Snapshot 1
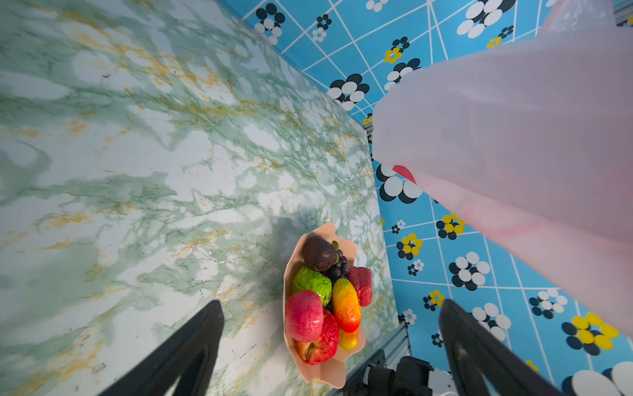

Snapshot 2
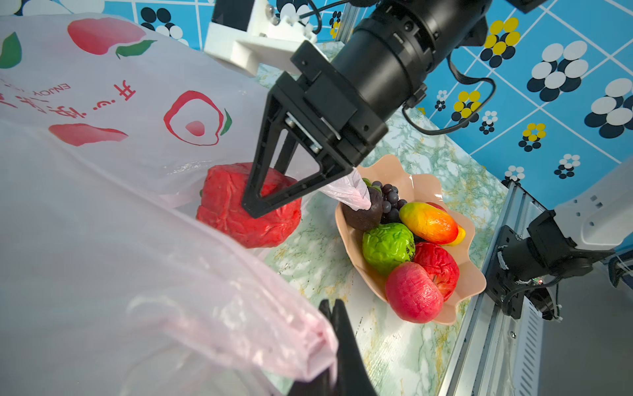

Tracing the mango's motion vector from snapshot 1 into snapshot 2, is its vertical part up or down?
up

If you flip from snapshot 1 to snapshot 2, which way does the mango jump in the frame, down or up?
up

